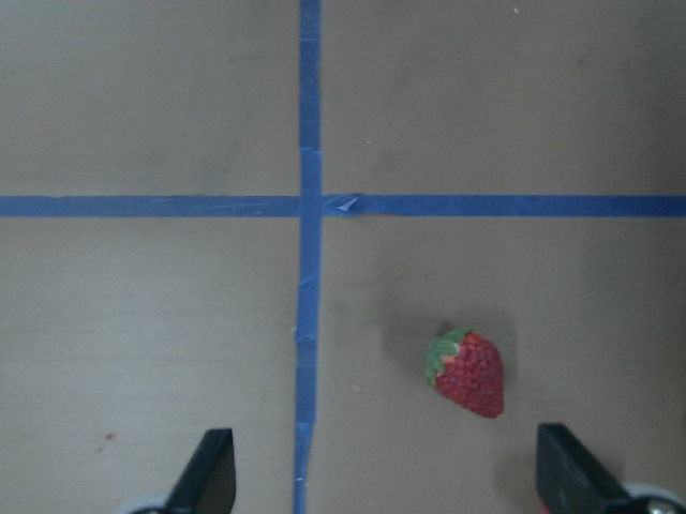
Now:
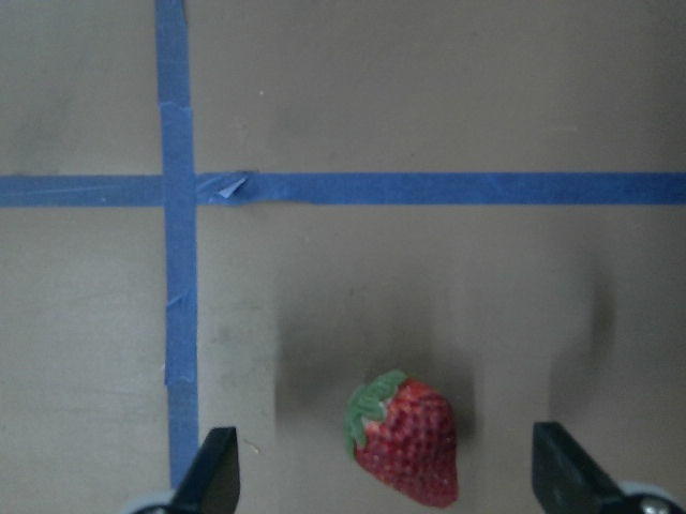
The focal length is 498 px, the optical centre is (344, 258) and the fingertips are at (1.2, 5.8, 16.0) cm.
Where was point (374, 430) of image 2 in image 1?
[450, 361]
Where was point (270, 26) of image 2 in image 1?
[376, 98]
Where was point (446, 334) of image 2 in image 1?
[493, 304]
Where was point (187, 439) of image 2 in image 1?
[308, 380]
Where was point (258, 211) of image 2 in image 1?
[364, 220]
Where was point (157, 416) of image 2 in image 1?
[287, 363]
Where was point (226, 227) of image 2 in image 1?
[342, 231]
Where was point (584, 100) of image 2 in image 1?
[583, 147]
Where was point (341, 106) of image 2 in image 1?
[421, 151]
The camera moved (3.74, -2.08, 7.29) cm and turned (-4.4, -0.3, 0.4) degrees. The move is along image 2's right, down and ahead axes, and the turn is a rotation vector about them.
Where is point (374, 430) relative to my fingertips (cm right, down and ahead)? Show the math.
Same point in image 1: (450, 361)
Lens distortion: small
Corrected for the turn = (450, 361) rotated by (4.4, 0.3, -0.4) degrees = (452, 321)
Disparity in y = 321 − 430 = -109 px
Pixels from centre = 321 − 258 = 63 px
Depth = (focal length × move down − pixels from centre × move ahead) ÷ disparity = (498 × (-2.08) − 63 × 7.29) ÷ (-109) = (-1035.84 − 459.27) ÷ (-109) = -1495.11 ÷ (-109) = 13.7 cm
Right of the camera = (x − centre x) × depth ÷ focal length = (374 − 344) × 13.7 ÷ 498 = 0.8 cm
Down from the camera = (y − centre y) × depth ÷ focal length = (430 − 258) × 13.7 ÷ 498 = 4.7 cm
From the fingertips = (right, down, depth) − fingertips = (0.8, 4.7, 13.7) − (1.2, 5.8, 16.0) = (-0.4, -1.1, -2.3) cm
Between the fingers? maybe
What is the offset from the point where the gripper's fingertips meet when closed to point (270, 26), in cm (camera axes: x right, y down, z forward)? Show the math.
Same point in image 1: (376, 98)
Lens distortion: small
Corrected for the turn = (376, 98) rotated by (4.4, 0.3, -0.4) degrees = (378, 54)
Disparity in x = 378 − 270 = 108 px
Pixels from centre = 378 − 344 = 34 px
Depth = (focal length × move right − pixels from centre × move ahead) ÷ disparity = (498 × 3.74 − 34 × 7.29) ÷ 108 = (1862.52 − 247.86) ÷ 108 = 1614.66 ÷ 108 = 15.0 cm
Right of the camera = (x − centre x) × depth ÷ focal length = (270 − 344) × 15.0 ÷ 498 = -2.2 cm
Down from the camera = (y − centre y) × depth ÷ focal length = (26 − 258) × 15.0 ÷ 498 = -7.0 cm
From the fingertips = (right, down, depth) − fingertips = (-2.2, -7.0, 15.0) − (1.2, 5.8, 16.0) = (-3.4, -12.8, -1.0) cm
Between the fingers? no
